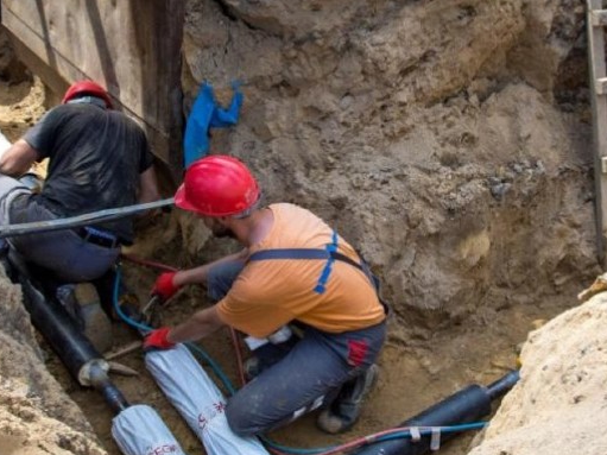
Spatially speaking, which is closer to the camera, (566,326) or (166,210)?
(566,326)

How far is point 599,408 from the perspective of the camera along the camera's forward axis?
258 cm

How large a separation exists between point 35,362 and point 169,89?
7.94 feet

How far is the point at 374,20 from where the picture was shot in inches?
179

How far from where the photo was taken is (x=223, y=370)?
15.3 ft

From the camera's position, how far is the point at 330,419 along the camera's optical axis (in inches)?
169

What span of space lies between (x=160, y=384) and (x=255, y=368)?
0.54 meters

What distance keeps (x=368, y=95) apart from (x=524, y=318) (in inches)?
66.8

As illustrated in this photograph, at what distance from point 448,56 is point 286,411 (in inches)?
89.8

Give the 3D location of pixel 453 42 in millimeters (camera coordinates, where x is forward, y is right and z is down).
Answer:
(4734, 871, -1084)

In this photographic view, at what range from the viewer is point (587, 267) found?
5.20 metres

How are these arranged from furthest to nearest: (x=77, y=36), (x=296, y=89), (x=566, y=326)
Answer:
(x=77, y=36), (x=296, y=89), (x=566, y=326)

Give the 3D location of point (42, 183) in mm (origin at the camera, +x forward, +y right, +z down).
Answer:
(5234, -1762, -297)

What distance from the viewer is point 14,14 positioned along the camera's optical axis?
253 inches

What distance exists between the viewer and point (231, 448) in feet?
12.7

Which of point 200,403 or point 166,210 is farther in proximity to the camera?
point 166,210

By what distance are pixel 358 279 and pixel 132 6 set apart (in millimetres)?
2304

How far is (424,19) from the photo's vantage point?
15.1 feet

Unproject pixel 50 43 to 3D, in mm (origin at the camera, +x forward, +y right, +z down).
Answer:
(6040, -1962, -1430)

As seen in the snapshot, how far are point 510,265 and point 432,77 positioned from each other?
1294mm

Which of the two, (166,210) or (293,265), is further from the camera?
(166,210)

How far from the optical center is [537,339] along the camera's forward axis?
364cm

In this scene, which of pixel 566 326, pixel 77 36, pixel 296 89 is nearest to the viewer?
pixel 566 326
